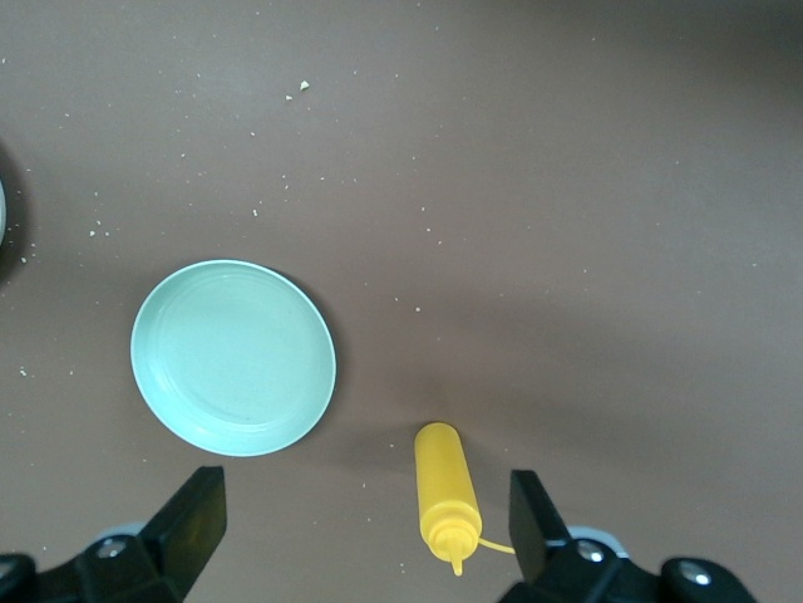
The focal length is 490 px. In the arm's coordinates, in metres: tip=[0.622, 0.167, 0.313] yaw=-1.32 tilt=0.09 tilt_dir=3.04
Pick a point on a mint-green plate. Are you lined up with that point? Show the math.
Mint-green plate: at (232, 357)
Going straight down, the gripper lands at: (399, 302)
Error right in the picture ≈ -0.168 m
Error up in the picture ≈ -0.056 m
Picture right, in the arm's axes = (cos(yaw), sin(yaw)) = (cos(-1.32), sin(-1.32)) = (0.248, -0.969)
Picture up, in the arm's axes = (-sin(yaw), cos(yaw)) = (0.969, 0.248)
Move = error right · picture right + error up · picture up = -0.168 · (0.248, -0.969) + (-0.056) · (0.969, 0.248) = (-0.096, 0.149) m
Target = tip + move = (0.622, 0.167) + (-0.096, 0.149) = (0.526, 0.316) m
Distance to move = √((-0.096)² + 0.149²) = 0.177 m
Lined up (within 0.02 m)? 0.177 ≥ 0.02, so no
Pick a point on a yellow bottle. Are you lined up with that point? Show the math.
Yellow bottle: at (449, 493)
Going straight down, the gripper lands at: (399, 302)
Error right in the picture ≈ 0.042 m
Error up in the picture ≈ -0.130 m
Picture right, in the arm's axes = (cos(yaw), sin(yaw)) = (cos(-1.32), sin(-1.32)) = (0.248, -0.969)
Picture up, in the arm's axes = (-sin(yaw), cos(yaw)) = (0.969, 0.248)
Move = error right · picture right + error up · picture up = 0.042 · (0.248, -0.969) + (-0.130) · (0.969, 0.248) = (-0.116, -0.073) m
Target = tip + move = (0.622, 0.167) + (-0.116, -0.073) = (0.506, 0.094) m
Distance to move = √((-0.116)² + (-0.073)²) = 0.137 m
Lined up (within 0.02 m)? 0.137 ≥ 0.02, so no
